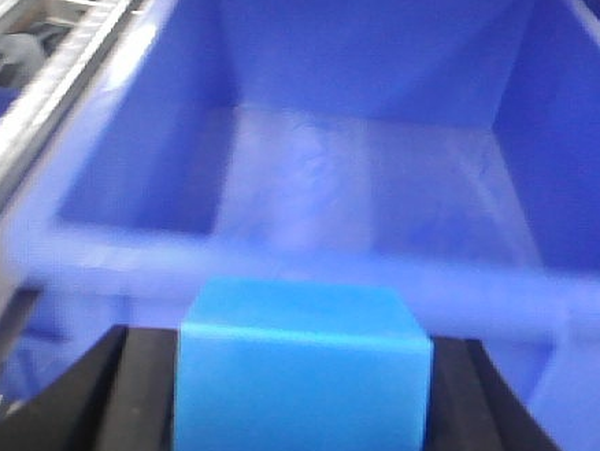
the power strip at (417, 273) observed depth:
power strip not found
